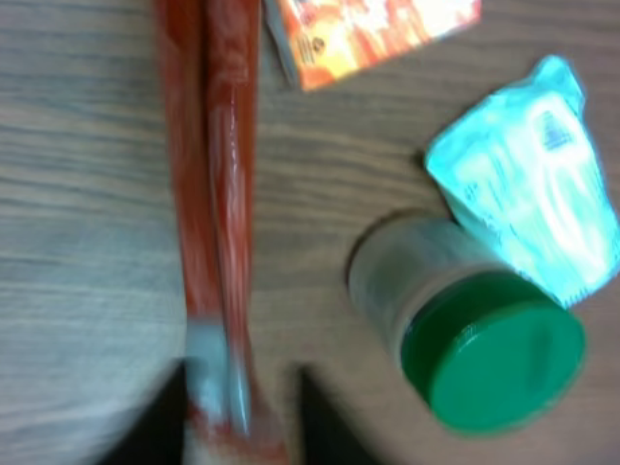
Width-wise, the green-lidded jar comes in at 6.1cm.
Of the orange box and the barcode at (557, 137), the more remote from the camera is the barcode.
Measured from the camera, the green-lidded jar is 15.6cm away.
